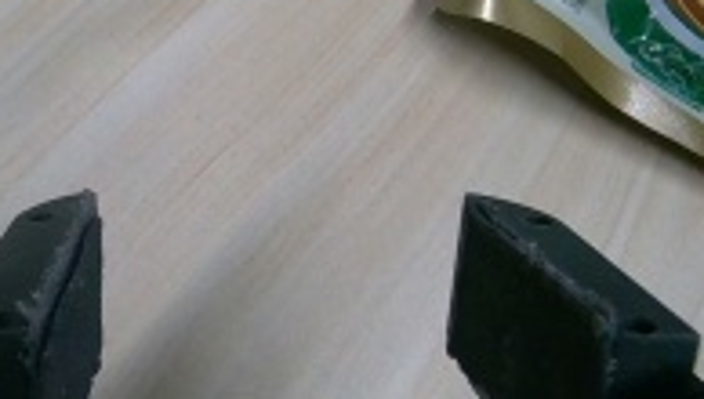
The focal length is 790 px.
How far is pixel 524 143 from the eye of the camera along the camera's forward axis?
0.628ft

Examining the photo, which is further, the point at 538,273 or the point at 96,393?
the point at 96,393

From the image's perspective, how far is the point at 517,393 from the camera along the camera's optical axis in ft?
0.29

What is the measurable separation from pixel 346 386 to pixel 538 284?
7.3 cm

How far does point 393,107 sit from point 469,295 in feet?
0.29

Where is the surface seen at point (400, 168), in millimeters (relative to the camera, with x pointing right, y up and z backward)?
(10, 7, -175)

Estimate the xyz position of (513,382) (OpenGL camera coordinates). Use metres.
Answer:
(0.017, -0.020, -0.091)

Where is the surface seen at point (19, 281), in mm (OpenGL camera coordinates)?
(-33, -8, -74)

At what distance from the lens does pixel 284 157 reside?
16.5cm

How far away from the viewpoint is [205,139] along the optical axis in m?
0.16

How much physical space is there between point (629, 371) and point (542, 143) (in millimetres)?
123

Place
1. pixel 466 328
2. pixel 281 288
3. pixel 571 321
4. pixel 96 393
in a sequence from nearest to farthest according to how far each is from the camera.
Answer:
pixel 571 321, pixel 466 328, pixel 96 393, pixel 281 288

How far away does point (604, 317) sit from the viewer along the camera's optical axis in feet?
0.25

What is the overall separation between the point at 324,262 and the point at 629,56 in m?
0.09

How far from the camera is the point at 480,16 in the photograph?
187 millimetres

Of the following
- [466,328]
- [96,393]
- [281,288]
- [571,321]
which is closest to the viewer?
[571,321]

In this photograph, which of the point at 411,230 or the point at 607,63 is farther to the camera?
the point at 607,63

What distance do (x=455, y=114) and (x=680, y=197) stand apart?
0.193ft

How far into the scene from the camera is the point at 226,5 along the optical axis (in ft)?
0.57

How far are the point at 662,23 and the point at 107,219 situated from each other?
139mm

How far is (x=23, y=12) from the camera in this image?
0.15m

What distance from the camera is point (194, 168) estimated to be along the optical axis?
0.16 metres
